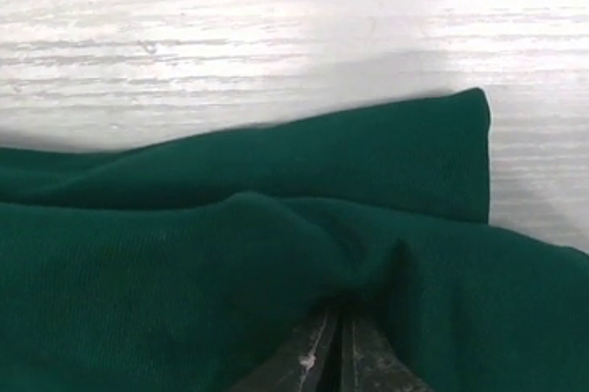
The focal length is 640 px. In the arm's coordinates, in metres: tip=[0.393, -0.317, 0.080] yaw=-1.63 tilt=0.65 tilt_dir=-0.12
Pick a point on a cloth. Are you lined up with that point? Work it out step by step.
Cloth: at (26, 288)
Where the gripper would land if lowered vertically: (340, 319)
Error right in the picture ≈ -0.086 m
Error up in the picture ≈ 0.000 m
Picture right, in the arm's axes = (cos(yaw), sin(yaw)) = (cos(-1.63), sin(-1.63)) = (-0.059, -0.998)
Picture up, in the arm's axes = (-sin(yaw), cos(yaw)) = (0.998, -0.059)
Move = error right · picture right + error up · picture up = -0.086 · (-0.059, -0.998) + 0.000 · (0.998, -0.059) = (0.005, 0.086) m
New position = tip + move = (0.393, -0.317) + (0.005, 0.086) = (0.398, -0.231) m
Length of the move = √(0.005² + 0.086²) = 0.086 m
Lined up (within 0.02 m)? 0.086 ≥ 0.02, so no
